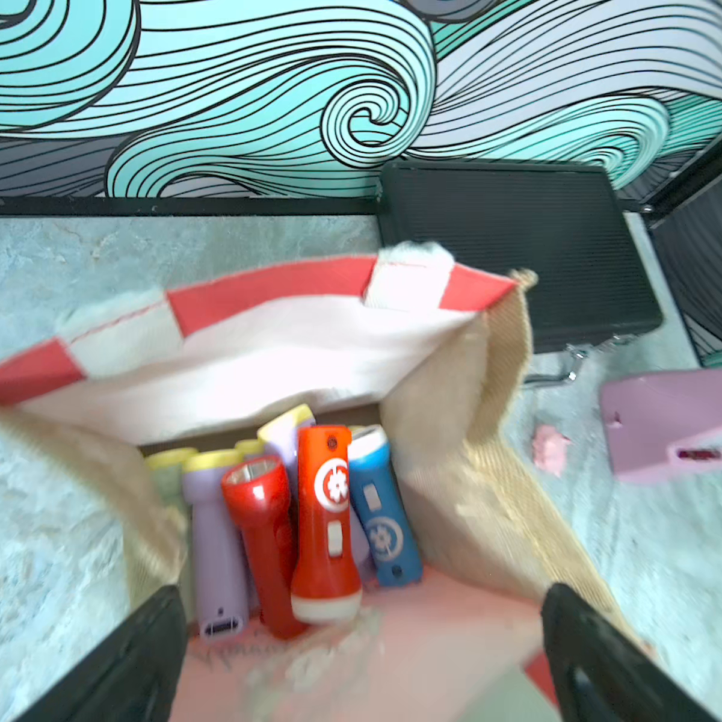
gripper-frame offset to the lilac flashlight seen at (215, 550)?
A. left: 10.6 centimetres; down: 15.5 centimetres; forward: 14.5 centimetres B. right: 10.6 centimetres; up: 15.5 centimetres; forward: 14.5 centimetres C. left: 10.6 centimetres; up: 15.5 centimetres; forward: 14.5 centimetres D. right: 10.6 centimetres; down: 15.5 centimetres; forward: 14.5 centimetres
A. left: 10.6 centimetres; down: 15.5 centimetres; forward: 14.5 centimetres
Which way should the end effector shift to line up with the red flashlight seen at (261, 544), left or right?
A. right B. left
B. left
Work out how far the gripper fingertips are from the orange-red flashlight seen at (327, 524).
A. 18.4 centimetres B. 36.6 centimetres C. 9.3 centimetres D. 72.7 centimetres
A. 18.4 centimetres
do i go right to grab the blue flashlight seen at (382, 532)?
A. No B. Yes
B. Yes
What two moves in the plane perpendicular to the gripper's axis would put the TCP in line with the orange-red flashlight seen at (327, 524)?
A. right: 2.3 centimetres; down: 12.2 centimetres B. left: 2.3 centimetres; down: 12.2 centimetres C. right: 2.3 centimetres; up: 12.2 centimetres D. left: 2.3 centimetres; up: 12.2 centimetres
B. left: 2.3 centimetres; down: 12.2 centimetres
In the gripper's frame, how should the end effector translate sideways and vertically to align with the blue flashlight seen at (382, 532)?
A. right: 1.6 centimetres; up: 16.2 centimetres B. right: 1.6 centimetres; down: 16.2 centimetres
B. right: 1.6 centimetres; down: 16.2 centimetres
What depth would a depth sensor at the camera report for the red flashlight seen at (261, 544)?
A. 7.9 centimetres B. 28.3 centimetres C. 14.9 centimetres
B. 28.3 centimetres
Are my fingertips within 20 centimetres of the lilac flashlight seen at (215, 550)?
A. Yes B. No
B. No
